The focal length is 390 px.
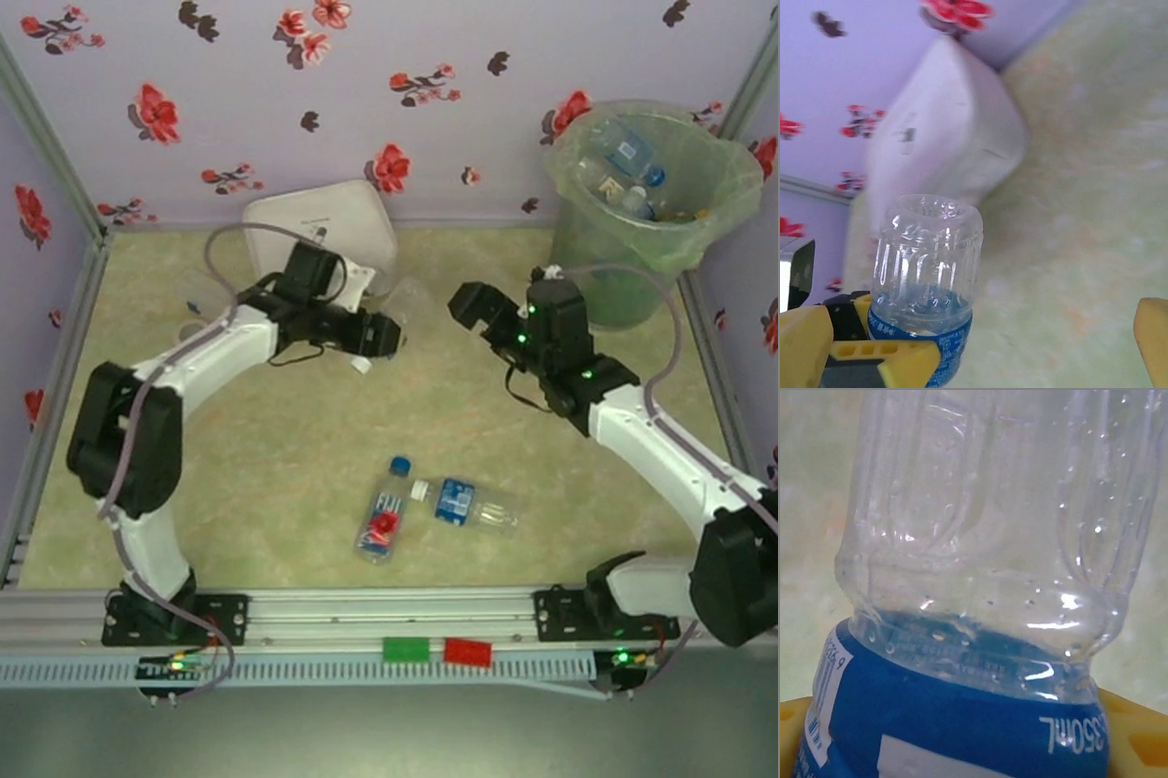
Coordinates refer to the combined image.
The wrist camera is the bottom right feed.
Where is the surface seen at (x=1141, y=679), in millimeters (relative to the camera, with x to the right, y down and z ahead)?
(144, 82, 354)

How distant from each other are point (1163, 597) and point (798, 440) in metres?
0.352

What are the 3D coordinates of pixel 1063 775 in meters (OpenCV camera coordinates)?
(0.014, 0.031, 0.066)

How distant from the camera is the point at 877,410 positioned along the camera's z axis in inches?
9.94

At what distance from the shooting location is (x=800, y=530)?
0.689 feet

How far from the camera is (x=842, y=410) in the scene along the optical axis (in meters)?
0.237

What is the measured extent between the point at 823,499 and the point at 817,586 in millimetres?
53

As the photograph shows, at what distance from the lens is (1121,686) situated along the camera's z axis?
337mm

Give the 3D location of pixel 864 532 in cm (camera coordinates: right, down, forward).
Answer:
(-6.8, -3.2, 23.2)

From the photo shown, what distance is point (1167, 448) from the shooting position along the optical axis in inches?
17.94

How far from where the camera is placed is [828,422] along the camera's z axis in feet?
0.755

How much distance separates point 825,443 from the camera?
0.227m

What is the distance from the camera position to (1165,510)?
42.7 cm

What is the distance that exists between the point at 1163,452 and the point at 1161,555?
4.98 inches

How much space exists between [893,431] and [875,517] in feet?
0.215

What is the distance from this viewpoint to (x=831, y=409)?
233mm
